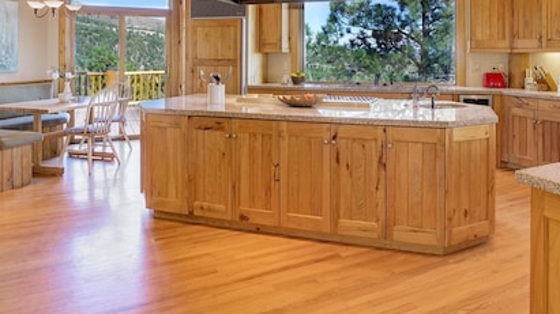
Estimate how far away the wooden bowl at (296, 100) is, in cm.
354.7
